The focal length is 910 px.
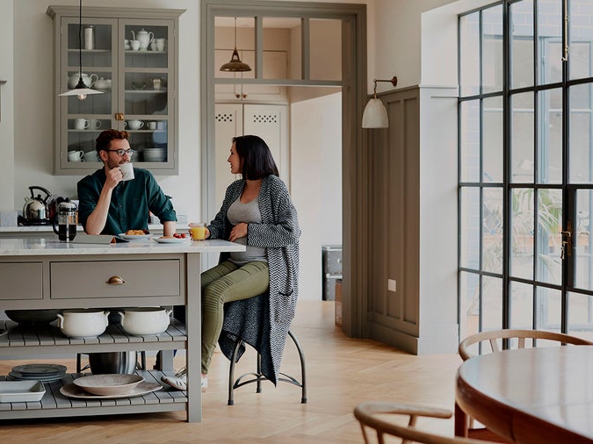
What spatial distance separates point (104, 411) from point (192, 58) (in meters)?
3.45

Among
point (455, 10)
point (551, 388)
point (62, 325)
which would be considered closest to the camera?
point (551, 388)

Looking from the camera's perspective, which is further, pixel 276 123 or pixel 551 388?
pixel 276 123

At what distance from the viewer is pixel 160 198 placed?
17.0ft

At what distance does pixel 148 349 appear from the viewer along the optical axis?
4.41 meters

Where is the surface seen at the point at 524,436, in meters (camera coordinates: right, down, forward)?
(0.50, 0.47, 1.99)

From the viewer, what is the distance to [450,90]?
21.8 feet

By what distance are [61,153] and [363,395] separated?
9.79 feet

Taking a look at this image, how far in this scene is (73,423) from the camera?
454 cm

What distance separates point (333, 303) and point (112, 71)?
392cm

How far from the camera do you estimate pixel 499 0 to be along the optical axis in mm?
6127

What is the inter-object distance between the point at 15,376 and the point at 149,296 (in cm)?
90

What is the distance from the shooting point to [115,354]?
4.79 m

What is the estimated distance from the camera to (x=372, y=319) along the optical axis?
7.41 metres

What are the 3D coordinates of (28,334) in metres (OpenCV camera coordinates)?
(-1.33, 0.56, 4.49)

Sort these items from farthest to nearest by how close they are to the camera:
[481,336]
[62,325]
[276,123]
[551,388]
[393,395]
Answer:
[276,123] → [393,395] → [62,325] → [481,336] → [551,388]

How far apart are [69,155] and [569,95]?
355 centimetres

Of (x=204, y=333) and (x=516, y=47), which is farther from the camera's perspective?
(x=516, y=47)

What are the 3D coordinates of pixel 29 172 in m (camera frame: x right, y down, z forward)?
(-2.02, -0.37, 6.83)

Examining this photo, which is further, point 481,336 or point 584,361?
point 481,336

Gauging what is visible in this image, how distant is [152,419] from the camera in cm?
463

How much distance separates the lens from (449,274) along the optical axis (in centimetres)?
676

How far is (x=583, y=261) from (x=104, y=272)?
2.71 m
